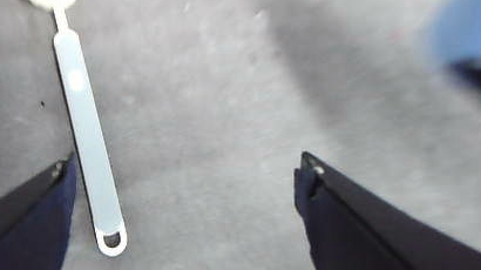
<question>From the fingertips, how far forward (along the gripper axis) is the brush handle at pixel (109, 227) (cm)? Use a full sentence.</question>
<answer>The gripper's remaining advance to be level with the brush handle at pixel (109, 227) is 17 cm.</answer>
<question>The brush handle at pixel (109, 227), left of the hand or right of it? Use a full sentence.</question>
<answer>To grasp the brush handle at pixel (109, 227), the jaws have to slide left.</answer>
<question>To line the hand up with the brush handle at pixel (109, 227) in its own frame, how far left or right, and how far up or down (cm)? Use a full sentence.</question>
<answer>The gripper should go 5 cm to the left and 15 cm down.</answer>
